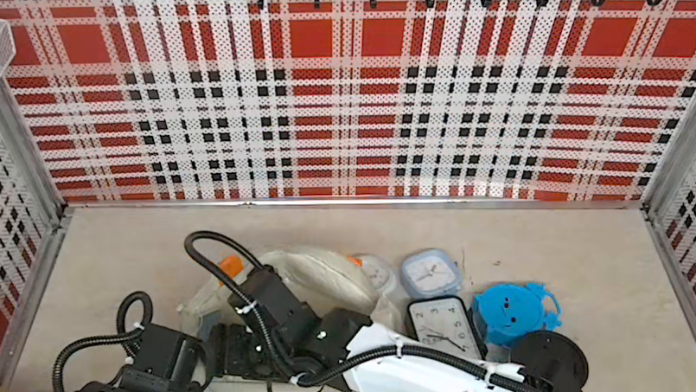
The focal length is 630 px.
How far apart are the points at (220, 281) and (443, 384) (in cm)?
26.1
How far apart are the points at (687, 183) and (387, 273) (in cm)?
59.2
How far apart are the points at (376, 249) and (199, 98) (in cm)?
40.7
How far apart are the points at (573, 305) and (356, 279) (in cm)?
45.1
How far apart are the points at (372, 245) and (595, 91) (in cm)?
46.4
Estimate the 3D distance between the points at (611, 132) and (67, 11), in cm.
94.4
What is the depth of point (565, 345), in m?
0.975
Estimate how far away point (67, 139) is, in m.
1.152
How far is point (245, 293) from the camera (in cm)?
68.2
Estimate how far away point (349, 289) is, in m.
0.841
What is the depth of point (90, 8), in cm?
95.2
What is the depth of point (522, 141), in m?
1.189
